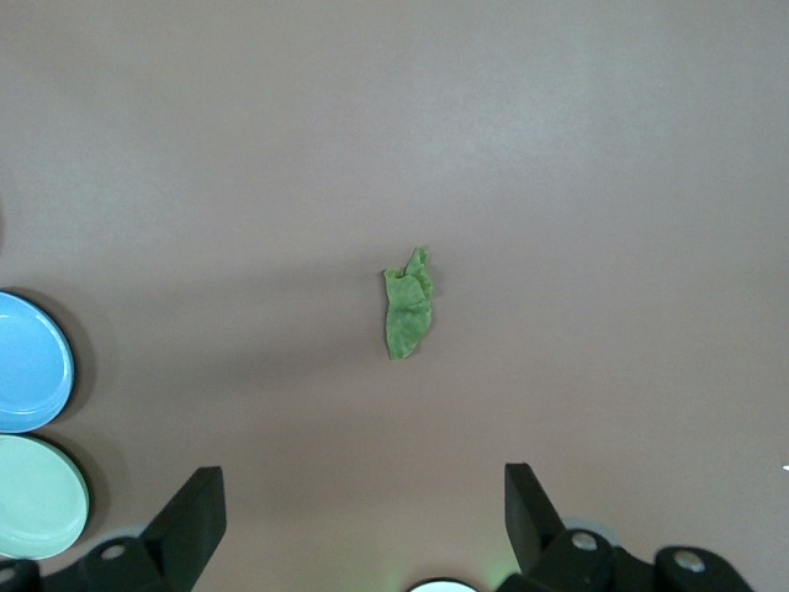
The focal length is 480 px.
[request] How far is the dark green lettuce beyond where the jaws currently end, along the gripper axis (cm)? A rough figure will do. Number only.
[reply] 42
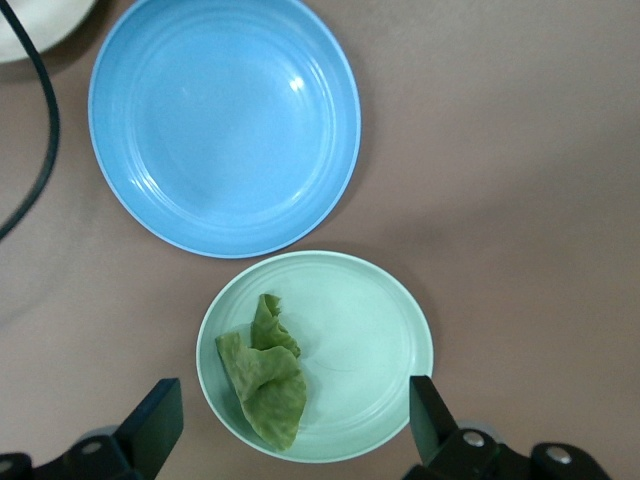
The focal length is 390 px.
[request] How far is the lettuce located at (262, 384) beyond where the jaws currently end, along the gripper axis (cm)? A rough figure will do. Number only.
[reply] 15
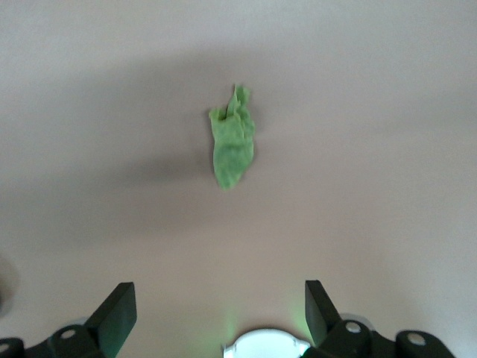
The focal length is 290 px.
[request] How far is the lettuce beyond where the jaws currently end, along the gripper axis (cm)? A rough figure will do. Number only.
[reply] 23
